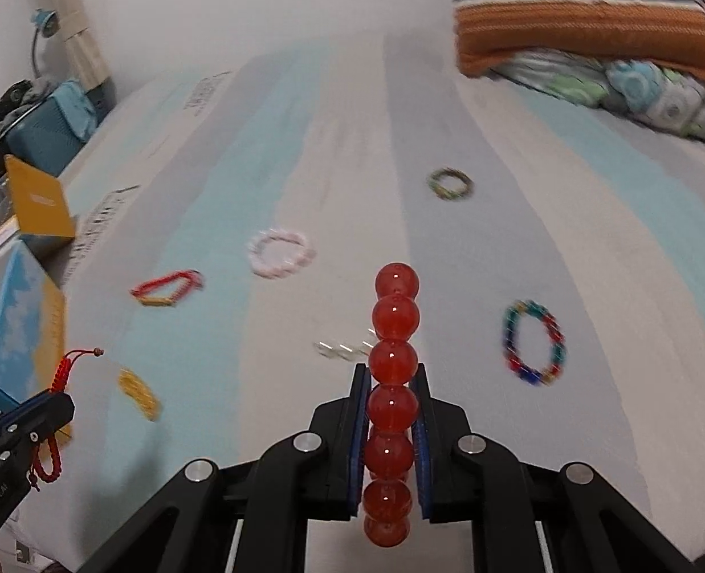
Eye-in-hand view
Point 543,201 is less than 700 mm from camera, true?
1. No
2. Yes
2
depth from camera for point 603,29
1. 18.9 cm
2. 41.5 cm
2
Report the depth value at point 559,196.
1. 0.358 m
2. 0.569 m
1
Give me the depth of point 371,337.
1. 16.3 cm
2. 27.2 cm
2
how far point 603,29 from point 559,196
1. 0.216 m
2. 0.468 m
2
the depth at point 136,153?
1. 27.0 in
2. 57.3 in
1
